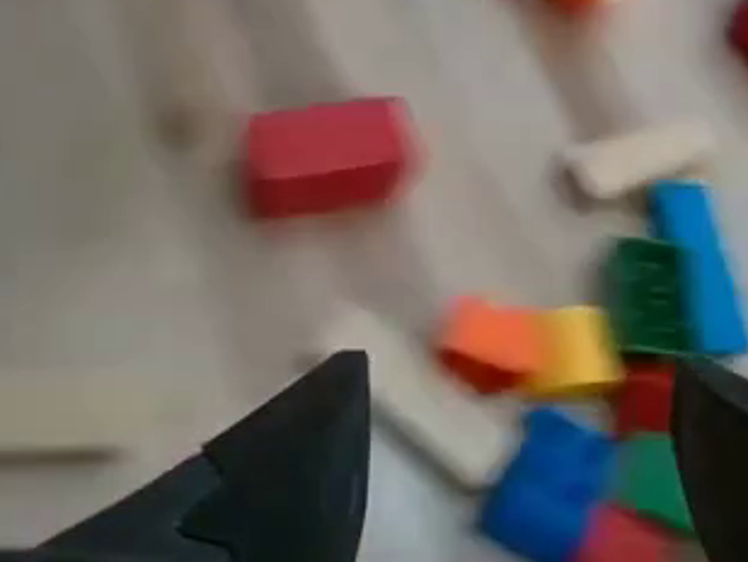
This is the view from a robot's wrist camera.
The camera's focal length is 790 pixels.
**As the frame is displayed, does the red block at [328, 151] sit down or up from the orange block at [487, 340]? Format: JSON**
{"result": "up"}

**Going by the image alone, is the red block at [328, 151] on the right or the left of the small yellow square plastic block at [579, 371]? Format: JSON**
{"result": "left"}

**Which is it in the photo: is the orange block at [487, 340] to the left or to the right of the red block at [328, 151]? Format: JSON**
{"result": "right"}

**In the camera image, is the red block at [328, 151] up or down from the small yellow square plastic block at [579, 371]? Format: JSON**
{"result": "up"}

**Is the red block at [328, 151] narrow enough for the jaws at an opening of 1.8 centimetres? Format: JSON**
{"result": false}

